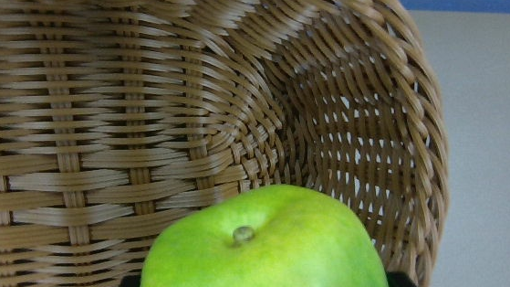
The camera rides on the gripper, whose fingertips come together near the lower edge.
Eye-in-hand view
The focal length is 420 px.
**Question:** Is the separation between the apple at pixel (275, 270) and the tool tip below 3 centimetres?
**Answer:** no

